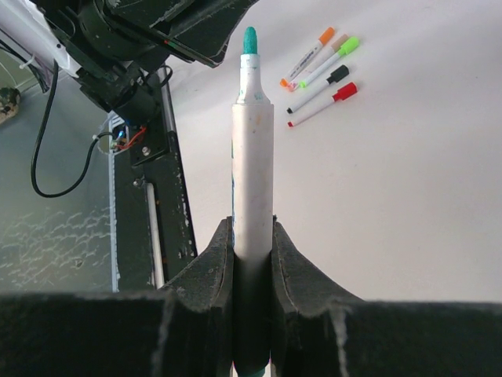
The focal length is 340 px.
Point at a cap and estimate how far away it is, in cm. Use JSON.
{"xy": [346, 92], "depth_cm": 46.3}
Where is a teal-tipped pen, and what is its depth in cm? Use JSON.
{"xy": [249, 45], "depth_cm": 9.1}
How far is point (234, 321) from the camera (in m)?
0.100
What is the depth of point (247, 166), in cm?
9.2
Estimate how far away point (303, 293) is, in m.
0.075
